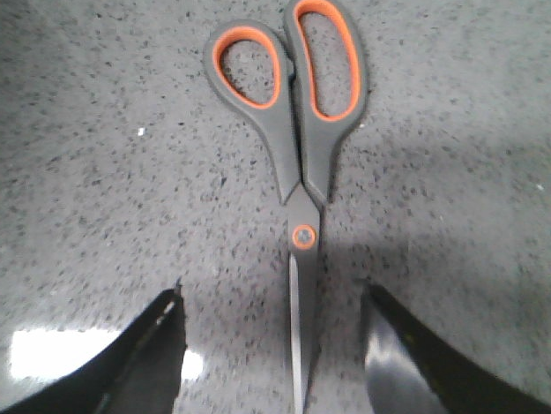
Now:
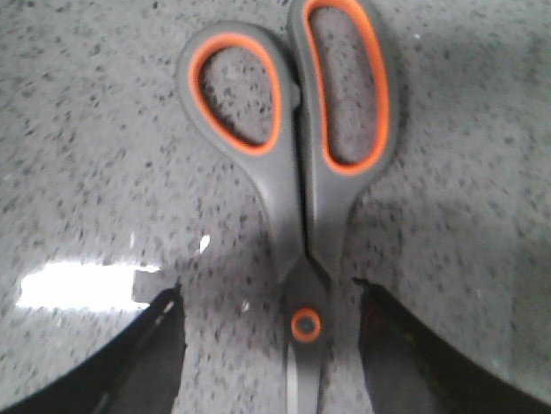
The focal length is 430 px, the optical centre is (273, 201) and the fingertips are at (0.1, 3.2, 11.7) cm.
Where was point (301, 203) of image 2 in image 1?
[297, 145]
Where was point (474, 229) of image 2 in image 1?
[432, 167]
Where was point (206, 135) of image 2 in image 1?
[225, 96]
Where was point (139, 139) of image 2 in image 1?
[175, 105]
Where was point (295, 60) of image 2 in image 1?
[289, 48]
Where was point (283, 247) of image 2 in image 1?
[284, 176]
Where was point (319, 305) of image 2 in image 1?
[313, 224]
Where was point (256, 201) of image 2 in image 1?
[262, 148]
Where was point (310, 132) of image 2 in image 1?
[302, 93]
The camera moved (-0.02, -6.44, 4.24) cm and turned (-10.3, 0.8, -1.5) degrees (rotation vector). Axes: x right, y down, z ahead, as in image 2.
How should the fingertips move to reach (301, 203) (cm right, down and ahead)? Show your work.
In image 1: (297, 145)
Lens distortion: small
Without the rotation = (297, 145) rotated by (10.3, -0.8, 1.5) degrees = (294, 64)
Parallax in y = 64 − 203 = -139 px
Pixels from centre = 64 − 201 = -137 px
Depth = (focal length × move down − pixels from centre × move ahead) ÷ parallax = (430 × (-6.44) − (-137) × 4.24) ÷ (-139) = (-2769.2 − (-580.88)) ÷ (-139) = -2188.32 ÷ (-139) = 15.7 cm
Right of the camera = (x − centre x) × depth ÷ focal length = (301 − 273) × 15.7 ÷ 430 = 1.0 cm
Down from the camera = (y − centre y) × depth ÷ focal length = (203 − 201) × 15.7 ÷ 430 = 0.1 cm
From the fingertips = (right, down, depth) − fingertips = (1.0, 0.1, 15.7) − (0.1, 3.2, 11.7) = (0.9, -3.1, 4.0) cm
Between the fingers? no
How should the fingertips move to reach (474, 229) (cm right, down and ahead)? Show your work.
In image 1: (432, 167)
Lens distortion: small
Without the rotation = (432, 167) rotated by (10.3, -0.8, 1.5) degrees = (432, 92)
Parallax in y = 92 − 229 = -137 px
Pixels from centre = 92 − 201 = -109 px
Depth = (focal length × move down − pixels from centre × move ahead) ÷ parallax = (430 × (-6.44) − (-109) × 4.24) ÷ (-137) = (-2769.2 − (-462.16)) ÷ (-137) = -2307.04 ÷ (-137) = 16.8 cm
Right of the camera = (x − centre x) × depth ÷ focal length = (474 − 273) × 16.8 ÷ 430 = 7.9 cm
Down from the camera = (y − centre y) × depth ÷ focal length = (229 − 201) × 16.8 ÷ 430 = 1.1 cm
From the fingertips = (right, down, depth) − fingertips = (7.9, 1.1, 16.8) − (0.1, 3.2, 11.7) = (7.8, -2.1, 5.1) cm
Between the fingers? no
